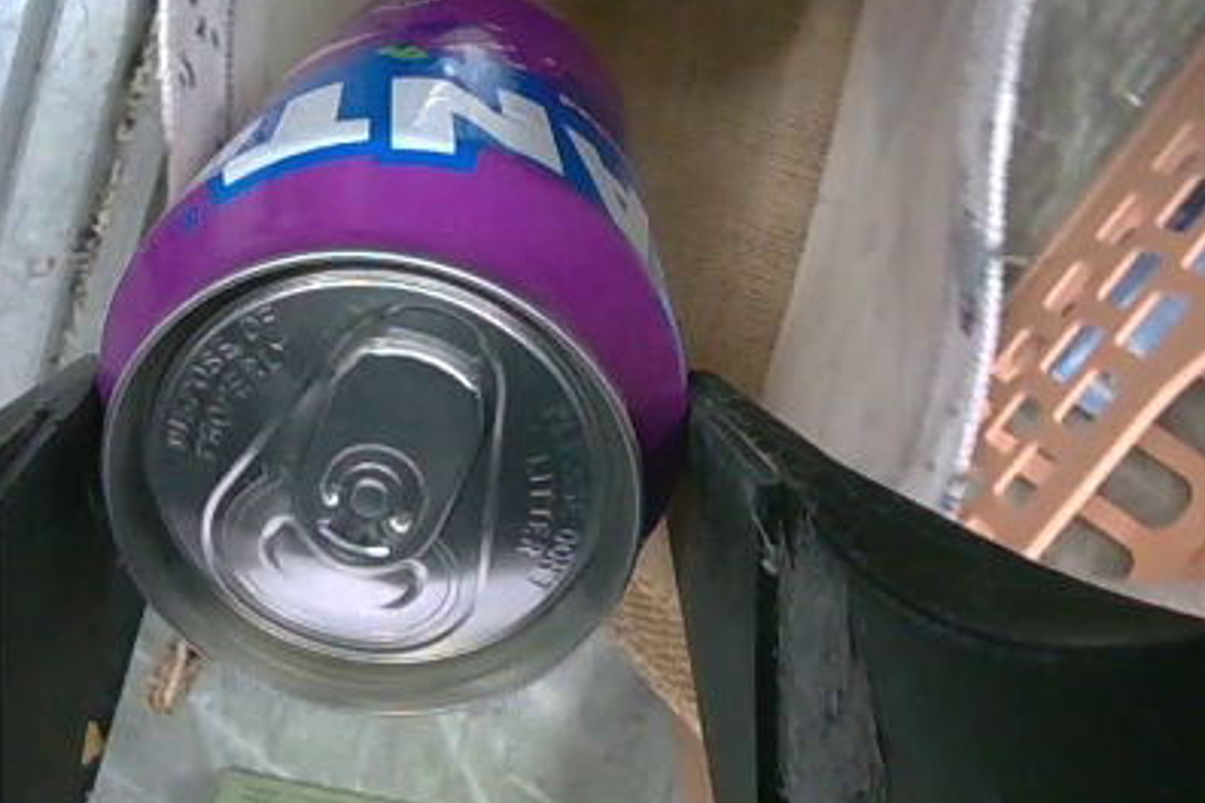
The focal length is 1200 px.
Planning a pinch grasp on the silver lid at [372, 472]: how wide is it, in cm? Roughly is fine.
5 centimeters
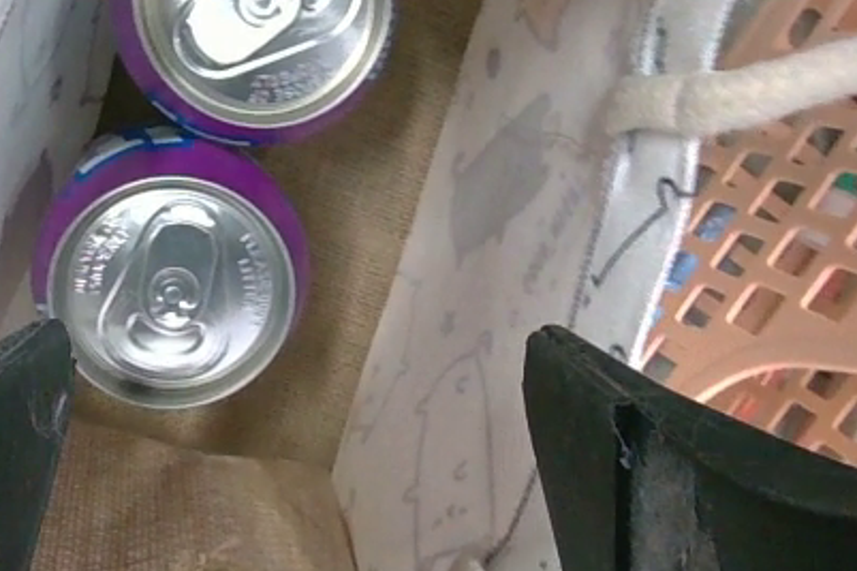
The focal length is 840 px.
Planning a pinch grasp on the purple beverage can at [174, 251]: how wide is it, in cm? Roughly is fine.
6 centimeters
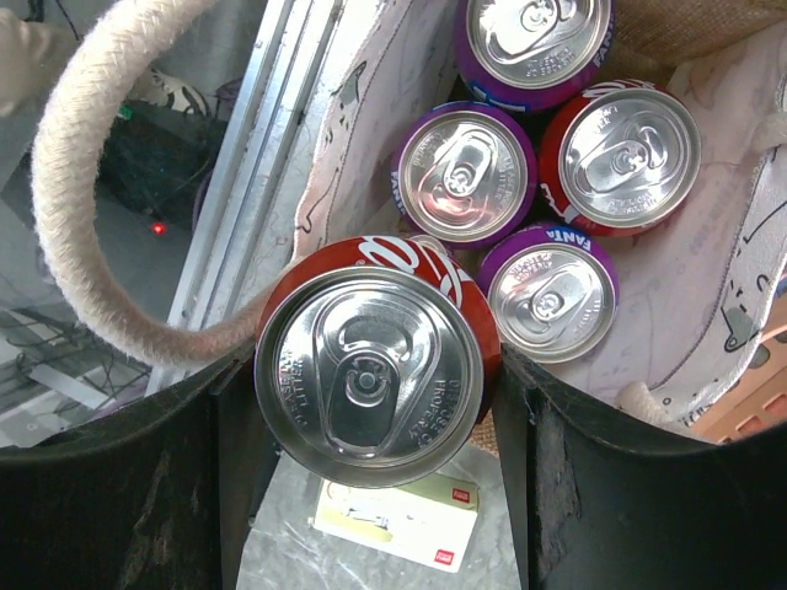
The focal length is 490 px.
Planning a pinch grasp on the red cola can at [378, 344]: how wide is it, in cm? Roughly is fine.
6 centimeters
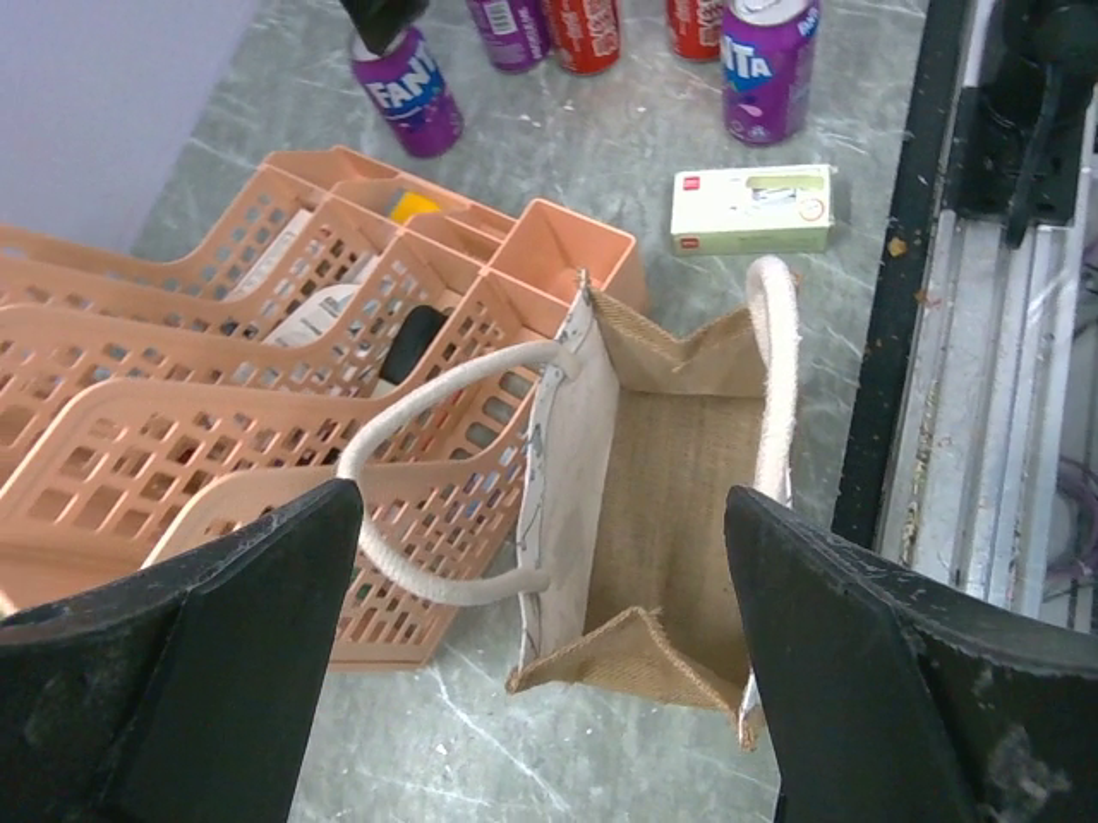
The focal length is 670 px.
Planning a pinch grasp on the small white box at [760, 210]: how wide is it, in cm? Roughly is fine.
6 centimeters
